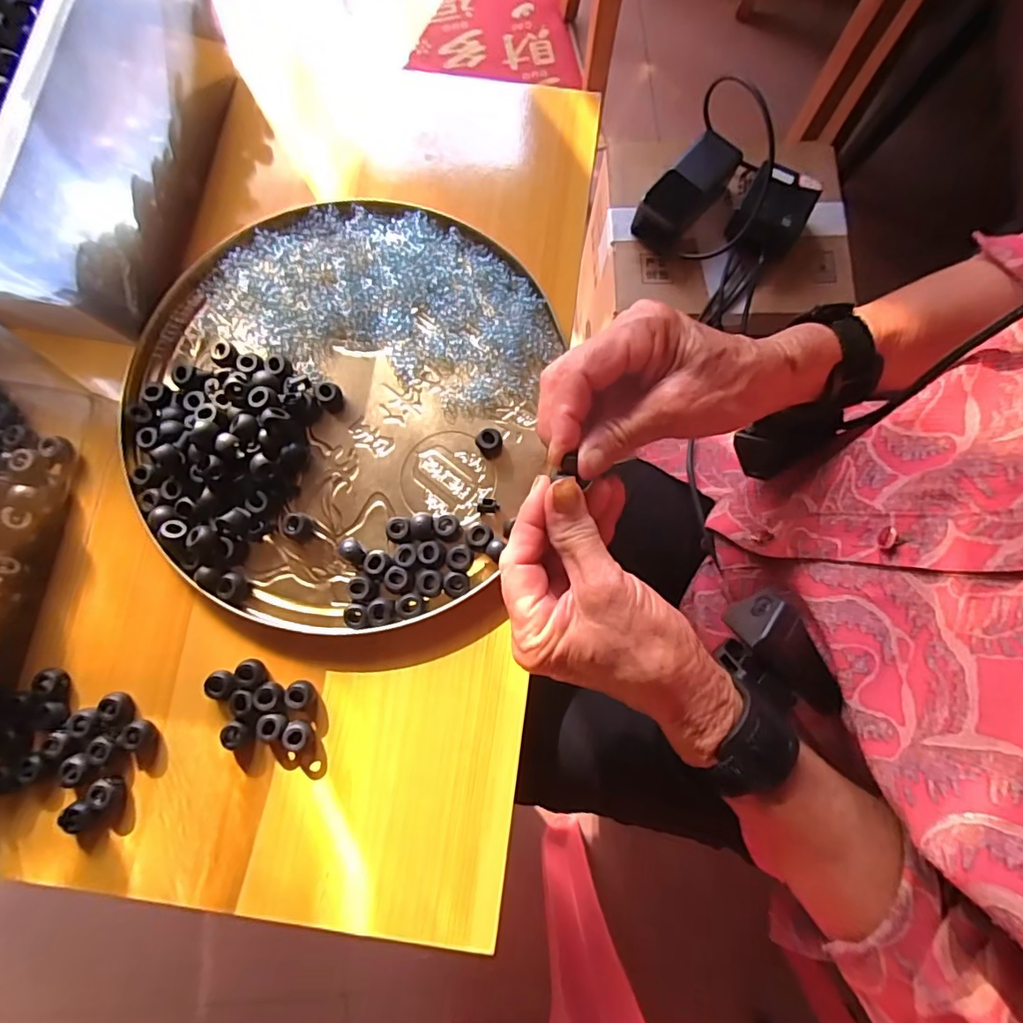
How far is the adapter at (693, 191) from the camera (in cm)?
59.9
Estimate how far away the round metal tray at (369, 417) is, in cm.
35.3
